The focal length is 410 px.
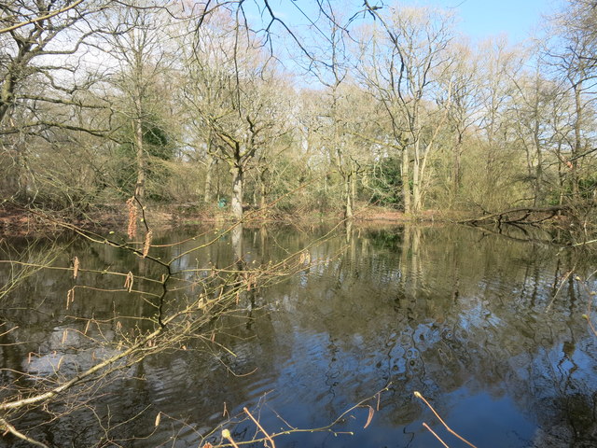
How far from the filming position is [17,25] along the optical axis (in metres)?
1.58

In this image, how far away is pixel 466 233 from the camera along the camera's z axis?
18.1 metres

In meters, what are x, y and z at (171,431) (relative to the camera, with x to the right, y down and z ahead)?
(-1.16, 1.89, 3.69)

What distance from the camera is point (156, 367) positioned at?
4.82 meters

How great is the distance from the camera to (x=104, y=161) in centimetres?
1226

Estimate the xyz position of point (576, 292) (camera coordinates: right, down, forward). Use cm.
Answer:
(570, 141, 833)

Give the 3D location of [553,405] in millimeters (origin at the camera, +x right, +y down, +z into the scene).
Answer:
(2594, 1845, 4121)

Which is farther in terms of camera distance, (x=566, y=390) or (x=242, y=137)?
(x=242, y=137)

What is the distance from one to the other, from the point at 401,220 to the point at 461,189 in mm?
4171

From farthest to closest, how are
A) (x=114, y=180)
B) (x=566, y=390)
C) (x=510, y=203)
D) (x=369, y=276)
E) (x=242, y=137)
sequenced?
(x=510, y=203), (x=242, y=137), (x=114, y=180), (x=369, y=276), (x=566, y=390)

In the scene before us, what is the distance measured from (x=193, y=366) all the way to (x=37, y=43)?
9279 millimetres

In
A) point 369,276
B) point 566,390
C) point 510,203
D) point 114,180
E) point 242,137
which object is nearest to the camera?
point 566,390

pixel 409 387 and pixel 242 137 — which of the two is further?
pixel 242 137

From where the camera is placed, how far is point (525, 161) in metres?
23.8

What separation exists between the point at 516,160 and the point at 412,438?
884 inches

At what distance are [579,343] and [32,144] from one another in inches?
487

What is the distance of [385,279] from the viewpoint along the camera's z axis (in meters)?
9.38

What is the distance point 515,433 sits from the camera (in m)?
3.71

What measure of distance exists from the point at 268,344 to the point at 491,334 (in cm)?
328

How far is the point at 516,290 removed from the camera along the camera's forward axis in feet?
27.6

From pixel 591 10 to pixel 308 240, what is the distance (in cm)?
1067

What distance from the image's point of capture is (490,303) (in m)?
7.48

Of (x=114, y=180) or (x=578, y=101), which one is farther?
(x=578, y=101)
